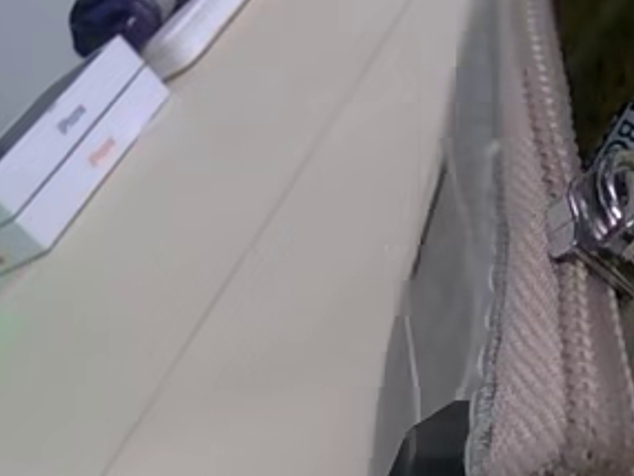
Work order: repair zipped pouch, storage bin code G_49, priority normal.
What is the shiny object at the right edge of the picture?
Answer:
It is the metal slider and pull of a zipper.
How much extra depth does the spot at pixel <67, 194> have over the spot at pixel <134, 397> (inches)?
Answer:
approximately 9.5 inches
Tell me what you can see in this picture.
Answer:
A close-up of a zipper with a metal pull runs down the right side, beside a pale surface with white boxes and a dark purple-blue object toward the upper left.
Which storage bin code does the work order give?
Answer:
Bin code G_49
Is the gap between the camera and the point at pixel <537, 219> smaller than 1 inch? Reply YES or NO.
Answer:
NO
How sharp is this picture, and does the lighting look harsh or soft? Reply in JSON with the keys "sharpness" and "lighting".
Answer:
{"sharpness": "somewhat blurry", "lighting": "soft"}
